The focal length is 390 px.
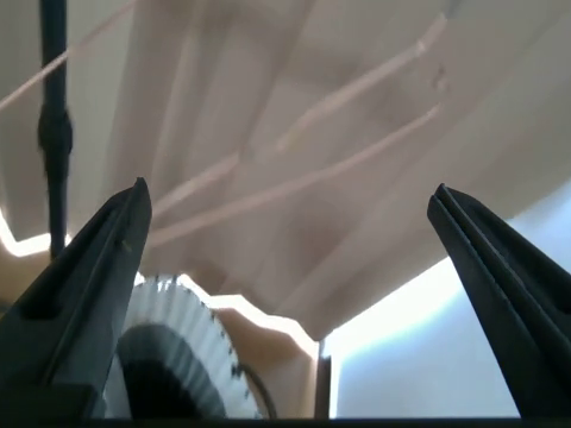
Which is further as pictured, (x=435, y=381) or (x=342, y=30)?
(x=435, y=381)

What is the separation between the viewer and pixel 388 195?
876 mm

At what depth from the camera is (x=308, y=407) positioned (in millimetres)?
1173

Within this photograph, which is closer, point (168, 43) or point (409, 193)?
point (168, 43)

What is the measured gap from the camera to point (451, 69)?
0.631m

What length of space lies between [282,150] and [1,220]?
77.6 cm

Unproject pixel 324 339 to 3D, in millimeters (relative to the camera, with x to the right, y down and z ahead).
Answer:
(122, 400, 1230)

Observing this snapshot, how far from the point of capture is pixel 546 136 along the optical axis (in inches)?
27.23

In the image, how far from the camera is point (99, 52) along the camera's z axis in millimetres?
607

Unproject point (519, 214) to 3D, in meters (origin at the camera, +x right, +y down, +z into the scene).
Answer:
(0.470, 0.001, 0.796)

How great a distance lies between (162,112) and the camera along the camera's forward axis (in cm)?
71.9

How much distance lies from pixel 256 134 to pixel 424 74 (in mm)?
320

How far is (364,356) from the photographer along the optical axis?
1044 millimetres

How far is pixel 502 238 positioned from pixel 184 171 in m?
0.763

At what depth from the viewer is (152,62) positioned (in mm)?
627

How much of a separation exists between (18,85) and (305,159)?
55.9 centimetres

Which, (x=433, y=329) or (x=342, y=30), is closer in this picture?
(x=342, y=30)

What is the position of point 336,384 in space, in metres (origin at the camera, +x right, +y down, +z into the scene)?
(0.143, 0.486, 1.097)

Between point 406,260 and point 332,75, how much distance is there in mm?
520

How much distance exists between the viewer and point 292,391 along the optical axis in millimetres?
1167

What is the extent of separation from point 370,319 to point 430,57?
2.313ft
